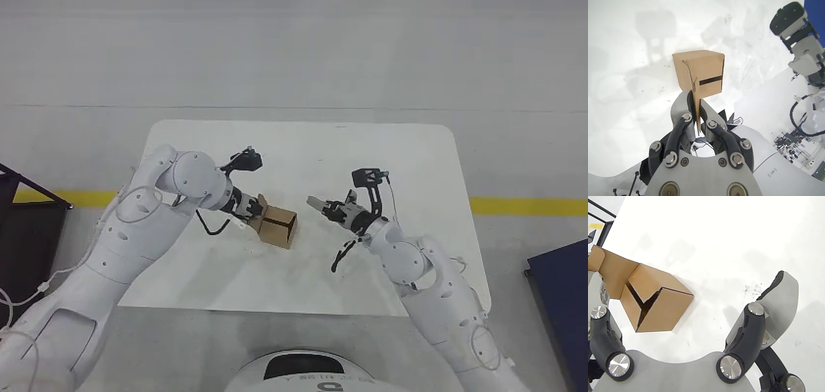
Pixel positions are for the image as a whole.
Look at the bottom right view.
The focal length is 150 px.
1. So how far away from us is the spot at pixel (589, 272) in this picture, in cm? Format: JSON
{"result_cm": 19.2}
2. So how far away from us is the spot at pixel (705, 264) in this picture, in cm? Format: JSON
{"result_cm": 28.4}
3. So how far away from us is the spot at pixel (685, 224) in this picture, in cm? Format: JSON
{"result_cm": 32.8}
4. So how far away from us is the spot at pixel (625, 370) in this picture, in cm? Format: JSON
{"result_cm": 5.8}
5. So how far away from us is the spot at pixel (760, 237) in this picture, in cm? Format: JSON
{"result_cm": 24.1}
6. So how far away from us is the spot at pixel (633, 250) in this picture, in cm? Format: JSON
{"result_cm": 41.6}
